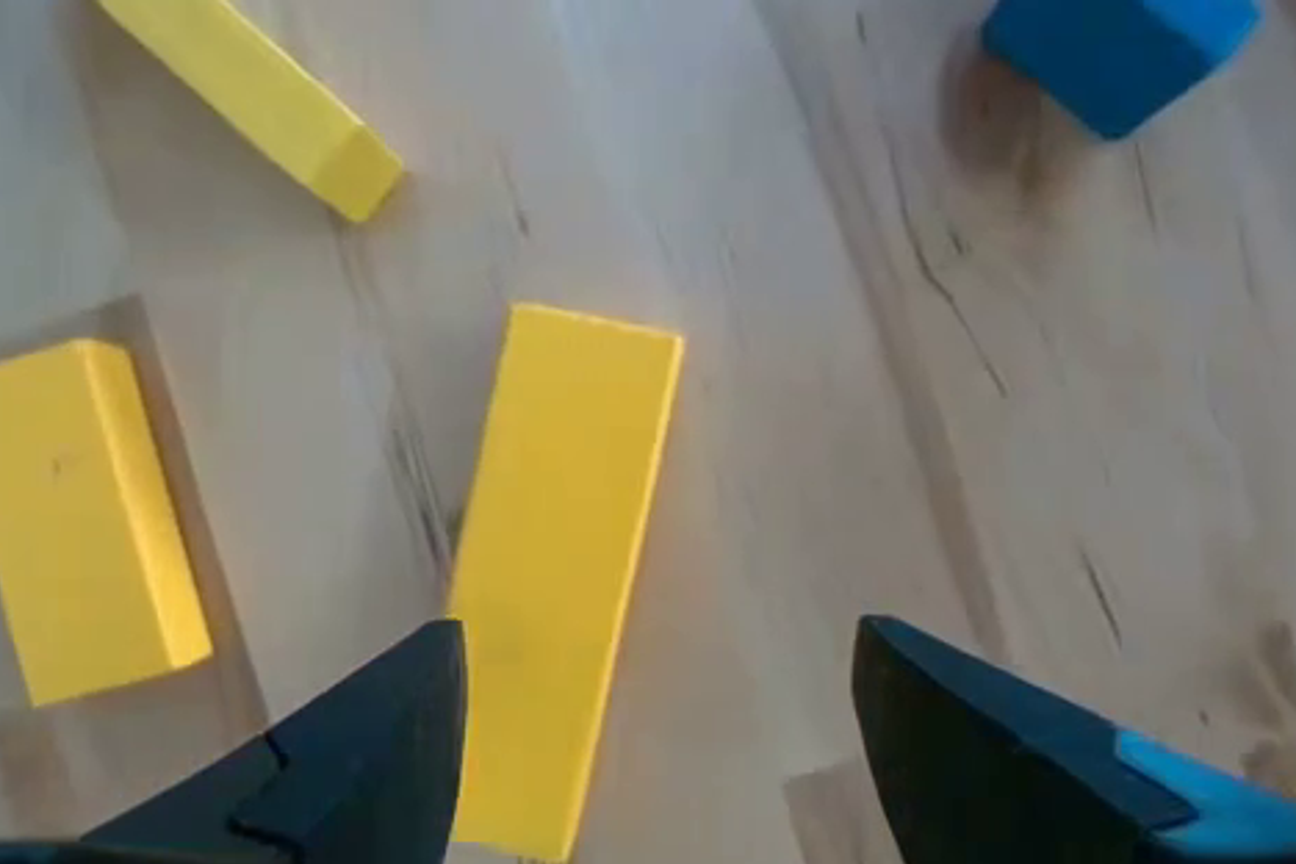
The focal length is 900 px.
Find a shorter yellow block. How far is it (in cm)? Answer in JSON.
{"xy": [78, 519], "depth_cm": 15.5}
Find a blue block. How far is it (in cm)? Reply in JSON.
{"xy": [1120, 48], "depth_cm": 12.8}
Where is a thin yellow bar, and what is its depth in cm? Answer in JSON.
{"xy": [242, 98], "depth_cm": 14.1}
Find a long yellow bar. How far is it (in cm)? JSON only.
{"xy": [560, 571], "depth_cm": 14.6}
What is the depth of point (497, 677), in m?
0.15
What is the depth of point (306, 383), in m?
0.16
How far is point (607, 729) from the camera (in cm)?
15.9
